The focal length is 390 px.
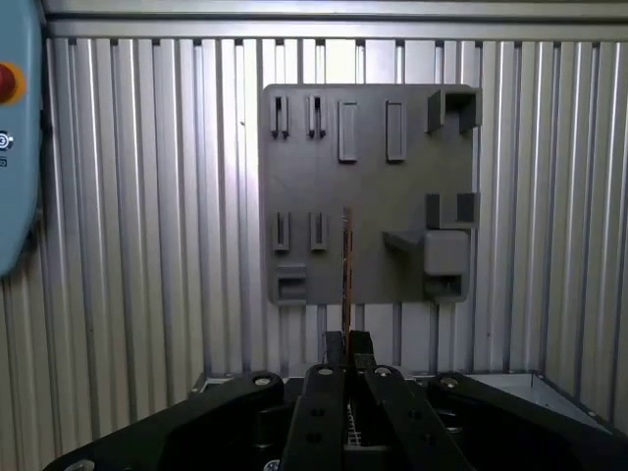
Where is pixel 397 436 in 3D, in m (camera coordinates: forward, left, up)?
(0.081, -0.018, -0.041)

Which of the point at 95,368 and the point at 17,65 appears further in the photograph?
the point at 95,368

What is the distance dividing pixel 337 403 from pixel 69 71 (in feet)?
1.355

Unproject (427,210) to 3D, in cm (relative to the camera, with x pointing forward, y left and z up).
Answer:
(37.7, -11.0, 2.8)

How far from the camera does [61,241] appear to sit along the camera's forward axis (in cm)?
38.0

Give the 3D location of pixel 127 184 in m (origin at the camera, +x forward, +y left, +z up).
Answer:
(0.377, 0.183, 0.053)

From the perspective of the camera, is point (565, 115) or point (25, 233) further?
point (565, 115)

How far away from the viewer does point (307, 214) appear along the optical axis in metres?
0.378

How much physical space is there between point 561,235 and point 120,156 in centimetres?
45.4

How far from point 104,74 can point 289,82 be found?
17.7cm

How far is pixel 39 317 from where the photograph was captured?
15.27 inches

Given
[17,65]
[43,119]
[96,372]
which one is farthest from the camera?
[96,372]

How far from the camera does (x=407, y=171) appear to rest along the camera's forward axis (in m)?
0.378

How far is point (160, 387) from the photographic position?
397mm

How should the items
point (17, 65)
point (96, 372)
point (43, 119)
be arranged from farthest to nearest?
1. point (96, 372)
2. point (43, 119)
3. point (17, 65)

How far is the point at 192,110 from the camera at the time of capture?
37.3 centimetres

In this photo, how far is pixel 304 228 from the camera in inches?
14.94

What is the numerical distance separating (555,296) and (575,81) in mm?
220

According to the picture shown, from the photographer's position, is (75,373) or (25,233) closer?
(25,233)

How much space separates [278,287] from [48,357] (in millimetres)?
255

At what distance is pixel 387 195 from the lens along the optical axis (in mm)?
379

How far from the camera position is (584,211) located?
1.300 ft

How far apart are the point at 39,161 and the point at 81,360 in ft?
0.658
